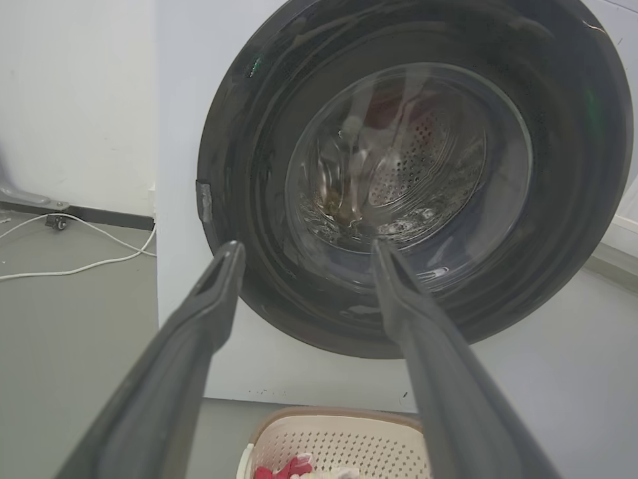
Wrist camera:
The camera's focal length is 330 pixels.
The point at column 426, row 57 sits 32.9 centimetres from the camera.
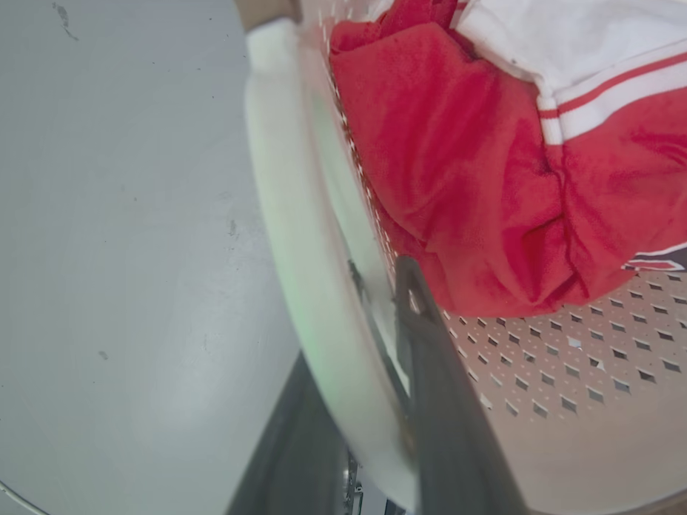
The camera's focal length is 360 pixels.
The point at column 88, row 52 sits 39.9 centimetres from the camera.
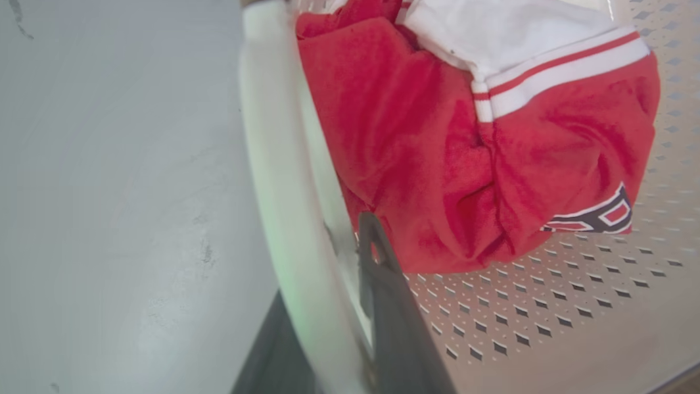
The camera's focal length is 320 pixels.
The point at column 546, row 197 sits 16.9 centimetres from the camera.
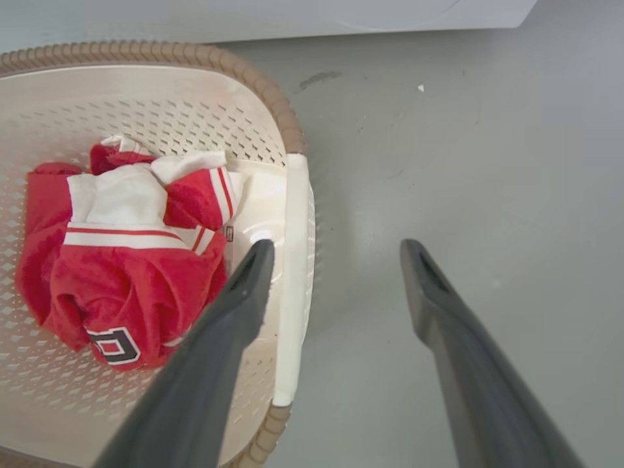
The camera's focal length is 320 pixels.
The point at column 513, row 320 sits 28.0 centimetres from the camera.
